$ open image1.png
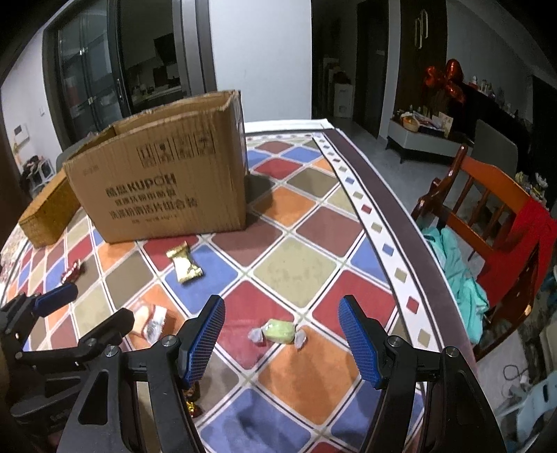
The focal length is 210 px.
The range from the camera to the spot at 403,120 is 1.64m.
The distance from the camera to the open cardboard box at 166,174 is 0.19m.
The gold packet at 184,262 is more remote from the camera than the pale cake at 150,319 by 0.05m.
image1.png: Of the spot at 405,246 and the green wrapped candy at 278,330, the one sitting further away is the spot at 405,246.
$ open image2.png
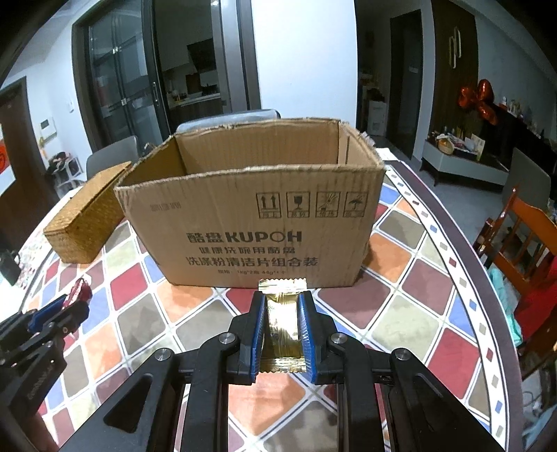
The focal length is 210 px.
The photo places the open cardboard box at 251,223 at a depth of 0.17m.
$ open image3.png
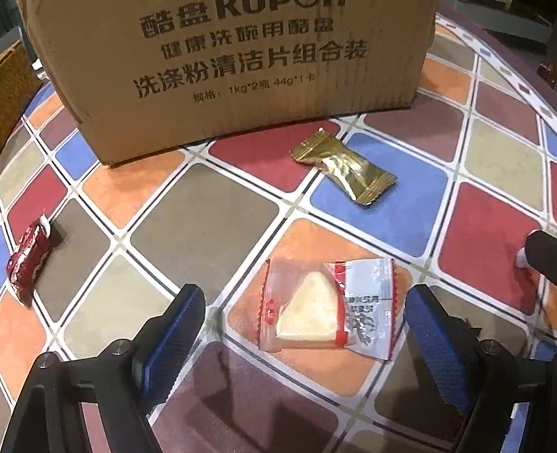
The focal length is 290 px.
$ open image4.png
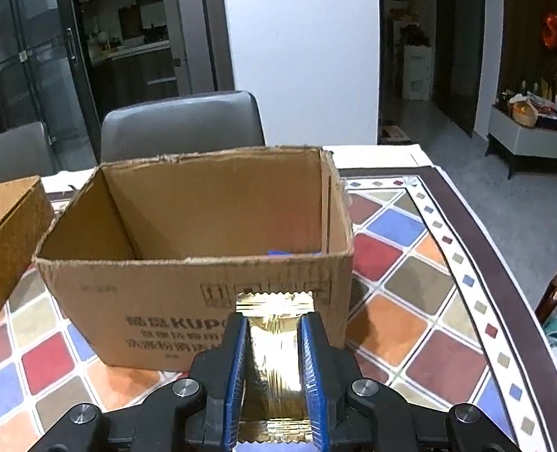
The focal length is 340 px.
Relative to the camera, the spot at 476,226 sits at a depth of 0.43m.
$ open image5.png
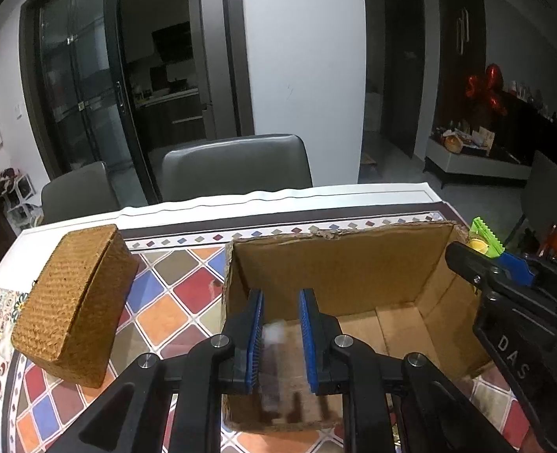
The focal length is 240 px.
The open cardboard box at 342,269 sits 0.23m from the camera.
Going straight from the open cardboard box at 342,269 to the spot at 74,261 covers 0.39m.
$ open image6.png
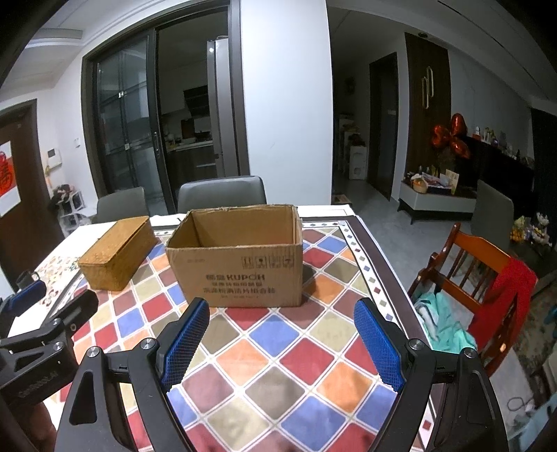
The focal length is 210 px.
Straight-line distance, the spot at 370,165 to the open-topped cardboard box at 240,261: 3.54m.
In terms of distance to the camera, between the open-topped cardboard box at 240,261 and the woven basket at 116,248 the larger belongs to the woven basket.
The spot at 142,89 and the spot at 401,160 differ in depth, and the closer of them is the spot at 142,89.
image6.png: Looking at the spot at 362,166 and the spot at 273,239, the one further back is the spot at 362,166.
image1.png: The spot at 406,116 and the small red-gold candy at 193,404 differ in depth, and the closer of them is the small red-gold candy at 193,404.
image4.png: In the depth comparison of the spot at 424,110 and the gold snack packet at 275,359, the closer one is the gold snack packet at 275,359.
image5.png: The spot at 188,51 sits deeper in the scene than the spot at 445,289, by 2.29m.
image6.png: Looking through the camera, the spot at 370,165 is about 3.25m away.
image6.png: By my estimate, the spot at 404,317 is 0.35m from the camera.
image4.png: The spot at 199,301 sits 0.22m from the camera.
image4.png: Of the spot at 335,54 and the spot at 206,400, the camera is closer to the spot at 206,400.
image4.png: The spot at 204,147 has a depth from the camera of 0.70m.
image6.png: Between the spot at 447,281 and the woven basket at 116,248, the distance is 0.99m.
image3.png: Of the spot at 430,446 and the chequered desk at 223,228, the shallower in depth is the spot at 430,446.
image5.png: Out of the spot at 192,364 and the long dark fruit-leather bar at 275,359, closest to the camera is the spot at 192,364.
